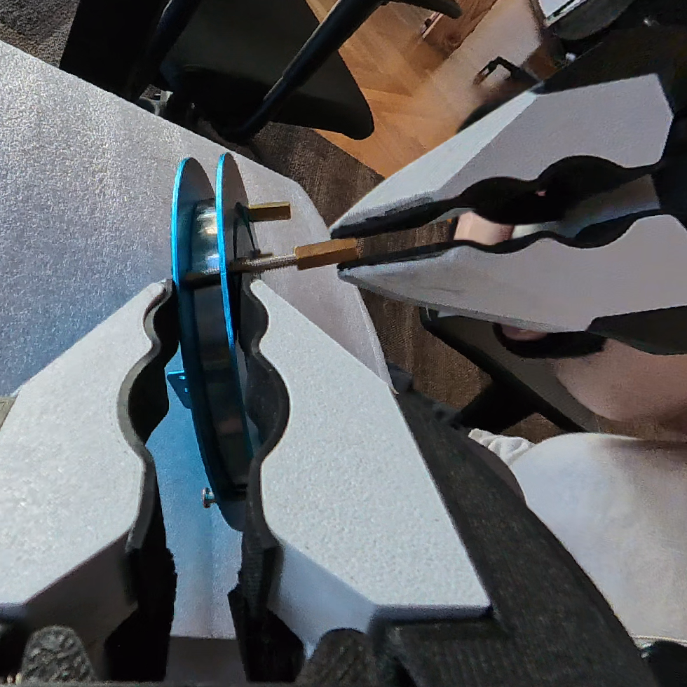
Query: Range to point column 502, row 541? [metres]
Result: 0.078m
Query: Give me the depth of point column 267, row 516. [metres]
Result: 0.074m
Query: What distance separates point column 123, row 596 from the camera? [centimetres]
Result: 6.8cm
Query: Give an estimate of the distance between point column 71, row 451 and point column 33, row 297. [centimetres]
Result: 14.9cm
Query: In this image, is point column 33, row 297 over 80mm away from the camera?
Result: yep
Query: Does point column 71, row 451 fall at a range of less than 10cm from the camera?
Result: yep
